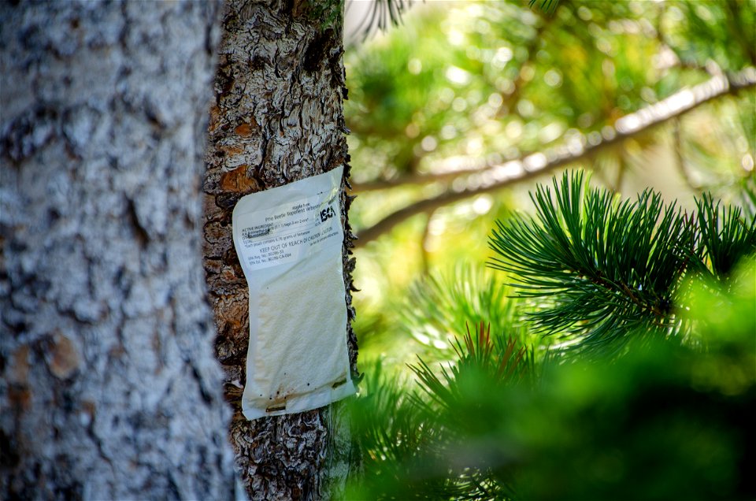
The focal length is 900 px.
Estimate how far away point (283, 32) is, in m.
0.640
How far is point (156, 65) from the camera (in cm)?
47.0
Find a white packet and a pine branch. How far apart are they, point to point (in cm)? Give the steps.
White packet: pixel (294, 296), depth ≈ 65.6 cm
Pine branch: pixel (596, 262), depth ≈ 63.1 cm
Gap across the image ≈ 21.5 cm
Depth gap = 65.6 − 63.1 = 2.5 cm
Total distance = √(gap across the image² + depth gap²) = √(21.5² + 2.5²) = 21.6 cm
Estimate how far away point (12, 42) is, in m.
0.459
